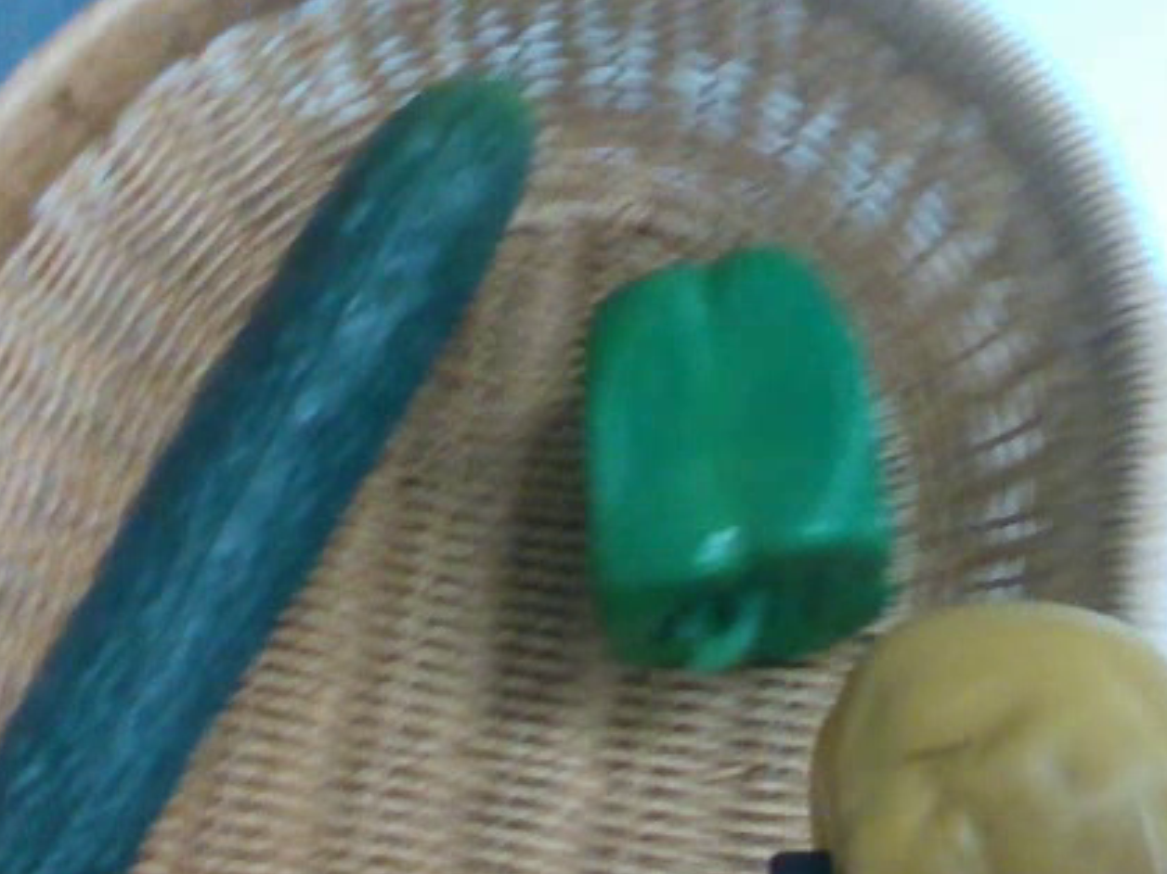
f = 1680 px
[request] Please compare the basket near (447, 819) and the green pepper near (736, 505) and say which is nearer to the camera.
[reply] the green pepper
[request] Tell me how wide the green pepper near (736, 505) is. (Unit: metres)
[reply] 0.057m
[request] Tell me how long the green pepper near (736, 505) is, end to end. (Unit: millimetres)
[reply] 84mm
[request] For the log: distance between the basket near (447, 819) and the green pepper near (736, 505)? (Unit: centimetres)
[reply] 10.6cm
